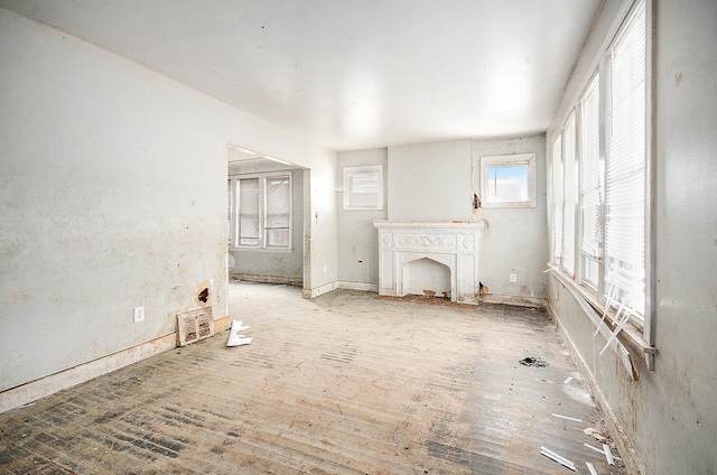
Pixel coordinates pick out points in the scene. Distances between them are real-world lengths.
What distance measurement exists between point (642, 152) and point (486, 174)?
394 cm

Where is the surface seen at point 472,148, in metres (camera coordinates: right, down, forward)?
(1.91, -1.49, 5.44)

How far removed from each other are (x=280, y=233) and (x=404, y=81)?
4.93 metres

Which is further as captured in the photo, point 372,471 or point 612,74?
point 612,74

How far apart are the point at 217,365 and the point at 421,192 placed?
4.18 metres

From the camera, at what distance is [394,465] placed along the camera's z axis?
165 centimetres

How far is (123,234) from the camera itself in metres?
2.81

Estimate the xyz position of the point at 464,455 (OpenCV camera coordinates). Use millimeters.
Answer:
(565, 1163, 1732)

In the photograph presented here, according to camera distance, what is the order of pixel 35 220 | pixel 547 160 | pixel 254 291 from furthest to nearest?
pixel 254 291, pixel 547 160, pixel 35 220

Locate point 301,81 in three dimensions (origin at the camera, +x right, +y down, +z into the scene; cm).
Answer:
(-56, -155, 322)

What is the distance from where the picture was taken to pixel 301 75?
3.10 meters

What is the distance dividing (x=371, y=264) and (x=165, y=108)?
413cm

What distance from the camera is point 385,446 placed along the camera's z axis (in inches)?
70.9

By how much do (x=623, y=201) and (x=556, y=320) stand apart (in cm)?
264

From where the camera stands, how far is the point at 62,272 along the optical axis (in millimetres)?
2420

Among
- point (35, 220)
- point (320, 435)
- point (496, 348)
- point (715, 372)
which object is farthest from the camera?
point (496, 348)

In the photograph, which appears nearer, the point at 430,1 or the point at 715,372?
the point at 715,372

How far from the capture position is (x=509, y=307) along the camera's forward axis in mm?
5043

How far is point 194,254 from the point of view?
347 centimetres

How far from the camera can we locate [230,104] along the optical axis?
3863 mm

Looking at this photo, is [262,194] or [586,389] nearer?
[586,389]

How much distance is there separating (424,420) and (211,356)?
2.08 metres

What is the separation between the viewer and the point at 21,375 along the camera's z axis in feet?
7.25
